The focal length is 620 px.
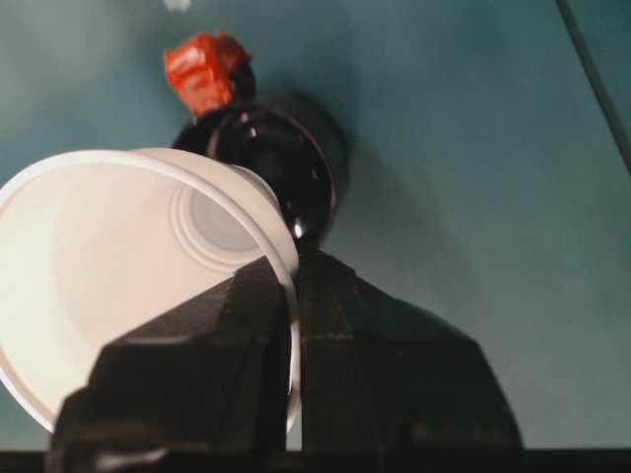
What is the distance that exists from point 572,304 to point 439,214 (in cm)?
8.4

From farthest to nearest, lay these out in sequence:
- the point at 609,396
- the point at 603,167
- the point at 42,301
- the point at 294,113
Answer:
the point at 609,396 > the point at 603,167 > the point at 294,113 > the point at 42,301

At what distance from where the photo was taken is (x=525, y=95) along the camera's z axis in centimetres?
28.7

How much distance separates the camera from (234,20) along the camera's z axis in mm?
296

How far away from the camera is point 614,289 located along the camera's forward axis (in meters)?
0.309

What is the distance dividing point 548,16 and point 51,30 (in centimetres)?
24.3

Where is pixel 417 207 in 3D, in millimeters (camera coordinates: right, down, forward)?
(45, -29, 311)

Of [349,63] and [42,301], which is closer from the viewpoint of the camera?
[42,301]

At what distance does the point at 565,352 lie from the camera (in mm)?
324

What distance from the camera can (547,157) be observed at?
0.294 metres

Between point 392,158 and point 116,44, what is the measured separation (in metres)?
0.150

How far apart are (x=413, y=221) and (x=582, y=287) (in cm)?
9.2

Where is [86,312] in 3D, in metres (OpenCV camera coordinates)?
(-0.059, 0.012, 0.150)

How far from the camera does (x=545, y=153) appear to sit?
294 mm

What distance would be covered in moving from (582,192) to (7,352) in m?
0.259

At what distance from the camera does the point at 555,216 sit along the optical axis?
302 mm

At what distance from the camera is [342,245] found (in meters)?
0.324

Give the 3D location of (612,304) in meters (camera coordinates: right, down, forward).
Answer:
(0.145, 0.020, 0.312)

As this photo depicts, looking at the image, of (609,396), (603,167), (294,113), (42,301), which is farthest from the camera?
(609,396)

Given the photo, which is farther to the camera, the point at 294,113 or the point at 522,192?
the point at 522,192

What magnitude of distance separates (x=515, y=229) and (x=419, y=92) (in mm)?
83

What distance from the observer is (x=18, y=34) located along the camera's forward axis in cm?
31.4

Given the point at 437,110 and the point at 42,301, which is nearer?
the point at 42,301
